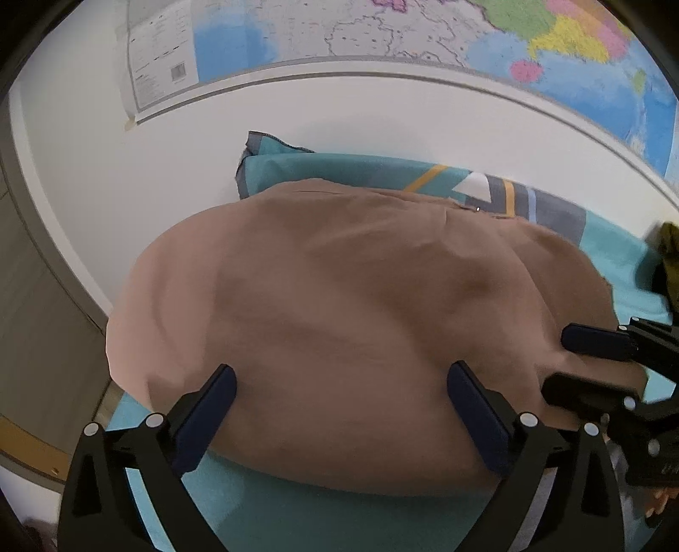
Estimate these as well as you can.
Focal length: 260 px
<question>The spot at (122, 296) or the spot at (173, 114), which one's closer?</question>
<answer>spot at (122, 296)</answer>
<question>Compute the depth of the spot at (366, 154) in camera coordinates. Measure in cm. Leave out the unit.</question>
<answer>25.1</answer>
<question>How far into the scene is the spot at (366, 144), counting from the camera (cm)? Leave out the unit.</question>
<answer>24.3</answer>
